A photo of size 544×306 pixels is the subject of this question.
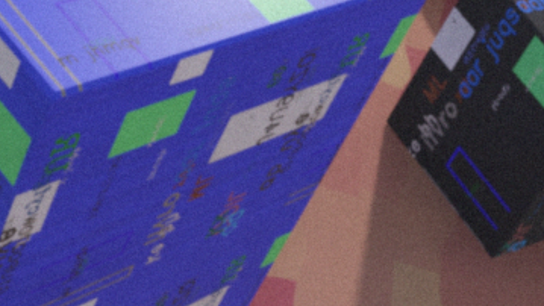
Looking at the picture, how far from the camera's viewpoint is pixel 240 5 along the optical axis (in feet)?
0.792

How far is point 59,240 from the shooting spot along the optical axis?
0.248 m

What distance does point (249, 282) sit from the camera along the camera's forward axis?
33.1 centimetres

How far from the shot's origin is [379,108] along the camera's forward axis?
0.502 m

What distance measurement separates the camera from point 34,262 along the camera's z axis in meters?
0.248

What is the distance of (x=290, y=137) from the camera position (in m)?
0.282
